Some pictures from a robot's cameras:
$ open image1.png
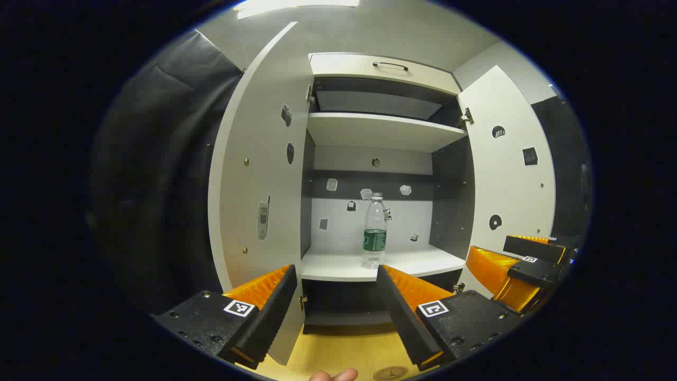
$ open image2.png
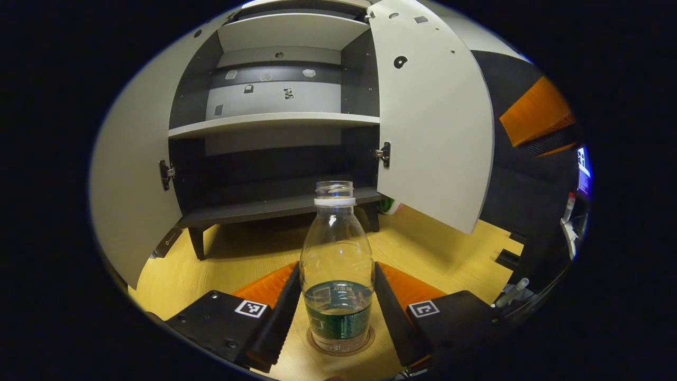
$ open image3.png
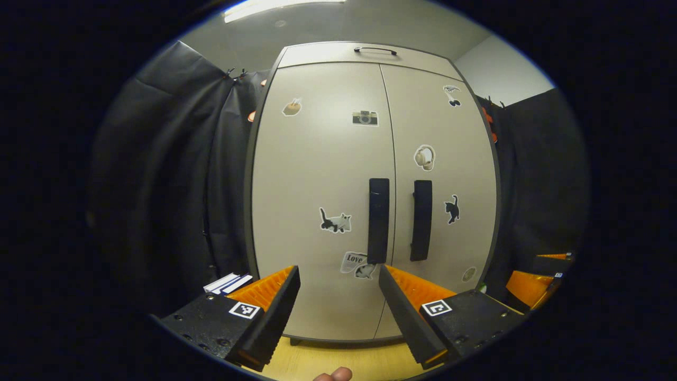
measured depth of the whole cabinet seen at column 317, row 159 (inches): 10
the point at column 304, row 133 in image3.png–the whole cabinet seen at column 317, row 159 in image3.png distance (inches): 2
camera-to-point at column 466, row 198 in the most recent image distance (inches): 9
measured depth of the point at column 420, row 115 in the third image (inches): 10
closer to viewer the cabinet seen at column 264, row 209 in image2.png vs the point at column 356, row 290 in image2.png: point at column 356, row 290 in image2.png
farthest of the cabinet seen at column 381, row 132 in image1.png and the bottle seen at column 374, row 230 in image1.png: cabinet
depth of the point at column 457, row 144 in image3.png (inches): 10
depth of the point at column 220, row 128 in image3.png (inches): 22
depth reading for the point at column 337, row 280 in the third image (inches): 10
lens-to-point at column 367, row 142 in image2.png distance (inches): 16
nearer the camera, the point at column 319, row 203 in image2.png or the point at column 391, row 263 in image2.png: point at column 319, row 203 in image2.png
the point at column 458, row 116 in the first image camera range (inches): 15
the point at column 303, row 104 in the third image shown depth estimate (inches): 10
